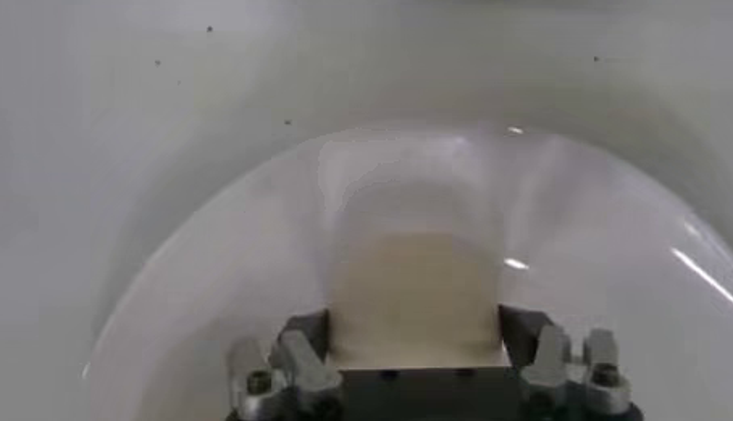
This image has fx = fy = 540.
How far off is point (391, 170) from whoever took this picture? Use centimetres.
24.7
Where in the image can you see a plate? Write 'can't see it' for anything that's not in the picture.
(239, 273)
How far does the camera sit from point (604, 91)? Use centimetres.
25.9
